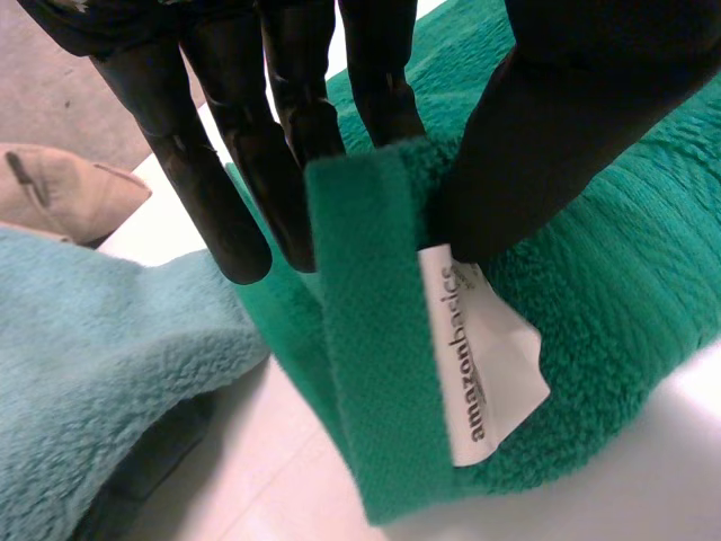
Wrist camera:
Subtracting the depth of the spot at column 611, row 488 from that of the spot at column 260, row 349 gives 9 cm.
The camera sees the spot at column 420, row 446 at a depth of 10 cm.
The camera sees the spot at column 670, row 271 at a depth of 12 cm.
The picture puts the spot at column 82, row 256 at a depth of 28 cm.
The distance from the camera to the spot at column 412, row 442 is 10 cm.
